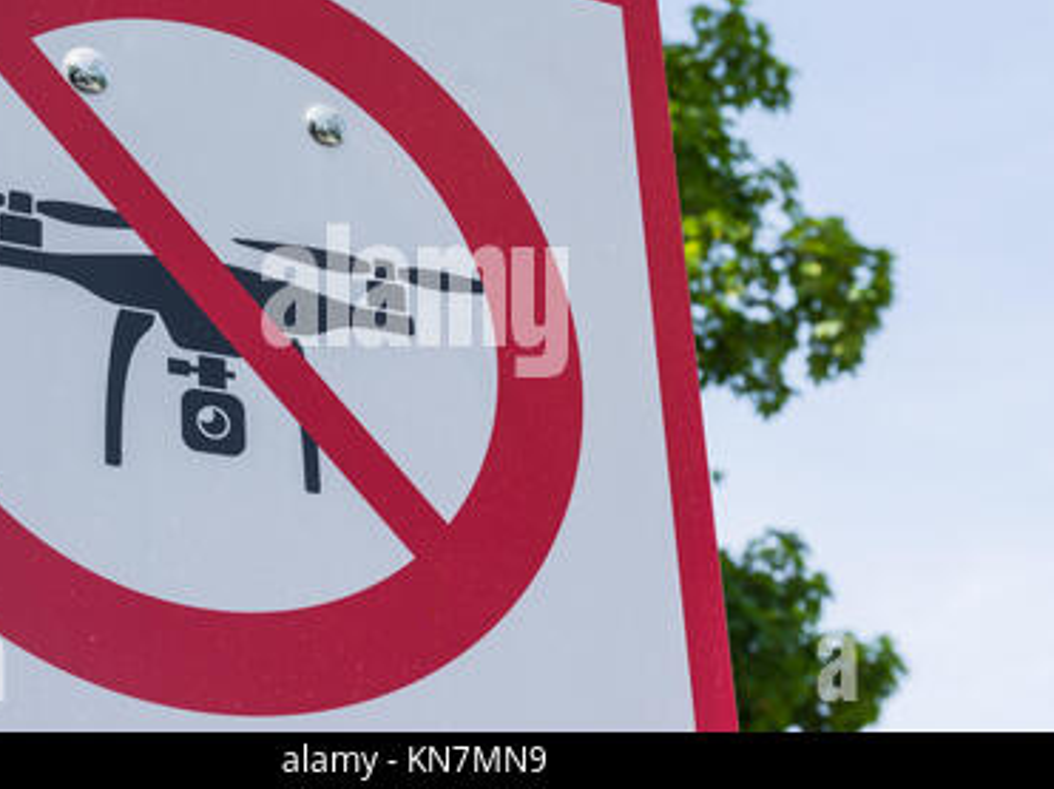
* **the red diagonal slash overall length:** 1 foot
